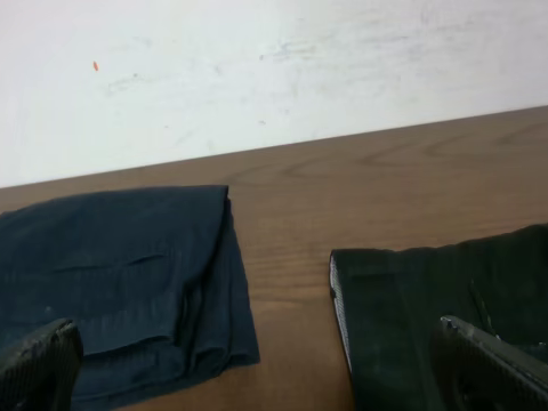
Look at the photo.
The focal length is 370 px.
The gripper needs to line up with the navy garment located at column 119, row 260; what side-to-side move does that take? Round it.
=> 12 centimetres to the left.
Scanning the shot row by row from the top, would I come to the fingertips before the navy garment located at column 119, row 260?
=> No.
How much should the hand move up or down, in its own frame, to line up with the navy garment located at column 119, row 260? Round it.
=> 11 centimetres down.
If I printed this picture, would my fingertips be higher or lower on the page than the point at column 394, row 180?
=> Lower.
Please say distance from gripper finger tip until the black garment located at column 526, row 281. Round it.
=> Approx. 29 centimetres.
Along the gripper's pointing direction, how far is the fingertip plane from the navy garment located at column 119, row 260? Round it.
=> Approx. 19 centimetres.
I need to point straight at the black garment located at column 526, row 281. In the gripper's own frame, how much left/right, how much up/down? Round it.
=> 21 centimetres to the right and 11 centimetres down.
